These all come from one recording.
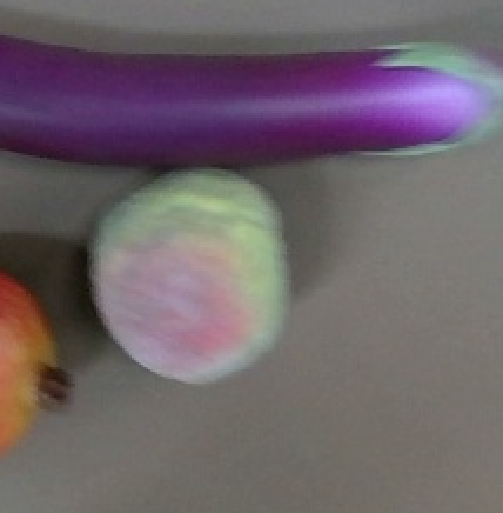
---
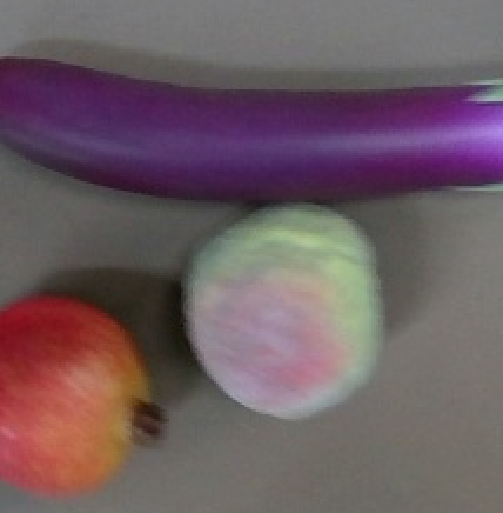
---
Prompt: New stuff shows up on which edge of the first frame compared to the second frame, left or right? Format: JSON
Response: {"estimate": "right"}

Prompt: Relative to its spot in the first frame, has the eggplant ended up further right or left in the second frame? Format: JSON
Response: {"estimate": "right"}

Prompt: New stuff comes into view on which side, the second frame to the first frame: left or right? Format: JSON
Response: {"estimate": "right"}

